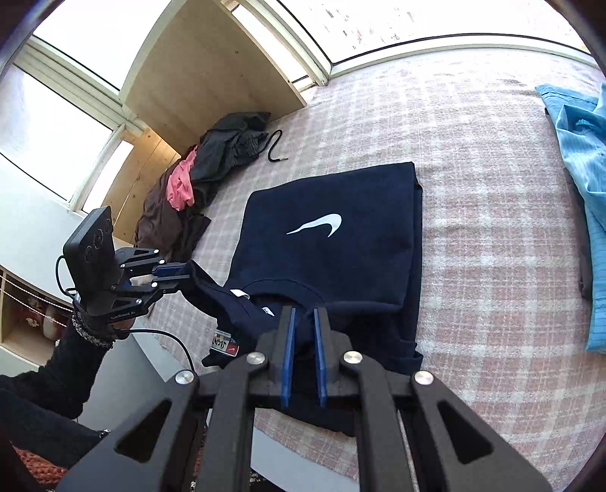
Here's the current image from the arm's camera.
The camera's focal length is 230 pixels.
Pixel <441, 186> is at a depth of 20.6 cm.
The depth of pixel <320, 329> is 9.7 cm.
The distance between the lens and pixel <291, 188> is 29.5 cm.
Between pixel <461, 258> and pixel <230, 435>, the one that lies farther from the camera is pixel <461, 258>.
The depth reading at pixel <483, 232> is 16.5 cm.
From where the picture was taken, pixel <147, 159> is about 67.8 cm away.
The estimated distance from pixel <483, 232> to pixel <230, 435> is 22.7 cm.
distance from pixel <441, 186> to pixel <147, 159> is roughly 91.5 cm
